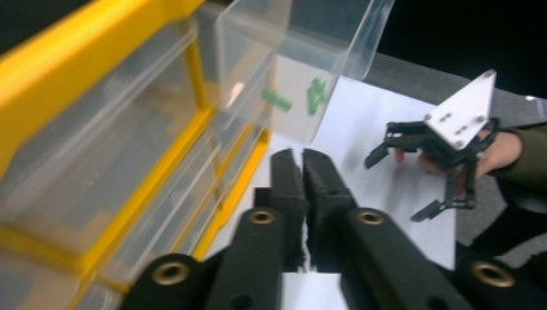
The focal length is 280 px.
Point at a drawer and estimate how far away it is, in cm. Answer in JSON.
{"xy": [173, 211], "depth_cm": 19.2}
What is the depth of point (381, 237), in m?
0.064
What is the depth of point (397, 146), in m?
0.385
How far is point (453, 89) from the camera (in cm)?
142.6
